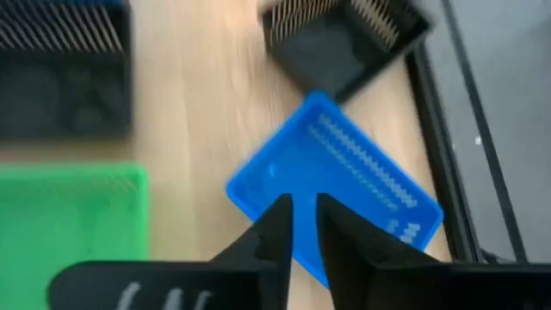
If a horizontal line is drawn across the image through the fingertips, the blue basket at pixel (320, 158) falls above it.
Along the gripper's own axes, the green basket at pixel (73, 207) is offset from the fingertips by 17 centimeters to the left, 6 centimeters down and 9 centimeters forward.
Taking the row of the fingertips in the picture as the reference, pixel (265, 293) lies below it.
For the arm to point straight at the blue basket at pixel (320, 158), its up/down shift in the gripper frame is 4 centimeters down.
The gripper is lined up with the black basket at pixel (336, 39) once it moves 6 centimeters to the right and 7 centimeters up.
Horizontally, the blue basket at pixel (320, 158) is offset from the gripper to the right.
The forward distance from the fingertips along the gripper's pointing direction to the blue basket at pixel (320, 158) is 16 centimeters.
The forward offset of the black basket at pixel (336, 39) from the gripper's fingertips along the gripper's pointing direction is 23 centimeters.
